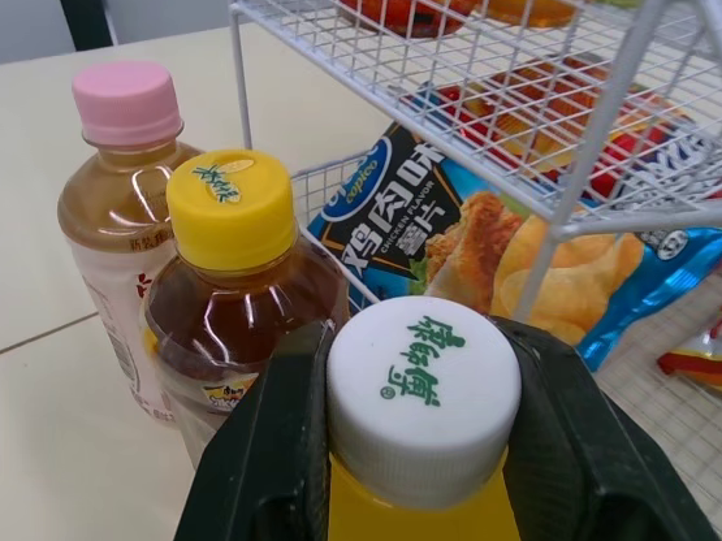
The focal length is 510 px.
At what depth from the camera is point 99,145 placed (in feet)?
0.530

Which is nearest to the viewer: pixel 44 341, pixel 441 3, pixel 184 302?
pixel 184 302

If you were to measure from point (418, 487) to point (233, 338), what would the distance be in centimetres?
7.3

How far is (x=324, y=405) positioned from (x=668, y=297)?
0.573 ft

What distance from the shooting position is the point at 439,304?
88 mm

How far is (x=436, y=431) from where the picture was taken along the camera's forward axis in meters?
0.070

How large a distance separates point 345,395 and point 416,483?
1.6 cm

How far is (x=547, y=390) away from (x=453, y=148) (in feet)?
0.317

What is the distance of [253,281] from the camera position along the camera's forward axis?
0.131 meters

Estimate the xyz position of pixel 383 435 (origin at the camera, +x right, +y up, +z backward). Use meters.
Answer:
(0.003, -0.023, -0.071)

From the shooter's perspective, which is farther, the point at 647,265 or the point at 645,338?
the point at 645,338

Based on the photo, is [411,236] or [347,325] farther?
[411,236]

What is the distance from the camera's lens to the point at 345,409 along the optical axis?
75 mm

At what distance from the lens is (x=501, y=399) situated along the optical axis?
73 millimetres

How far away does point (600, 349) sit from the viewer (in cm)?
21.0

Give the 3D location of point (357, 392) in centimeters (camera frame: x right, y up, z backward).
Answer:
(-0.1, -1.8, -7.6)

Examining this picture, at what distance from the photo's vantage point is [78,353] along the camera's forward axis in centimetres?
27.3

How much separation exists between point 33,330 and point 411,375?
280mm

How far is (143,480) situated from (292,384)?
19.2 cm

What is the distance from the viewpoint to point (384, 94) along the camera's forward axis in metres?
0.171

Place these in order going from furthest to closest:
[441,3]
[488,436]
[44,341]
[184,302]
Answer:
1. [44,341]
2. [441,3]
3. [184,302]
4. [488,436]

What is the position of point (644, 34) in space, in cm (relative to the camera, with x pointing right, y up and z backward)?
(5.0, 4.1, -9.0)

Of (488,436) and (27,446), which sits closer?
(488,436)
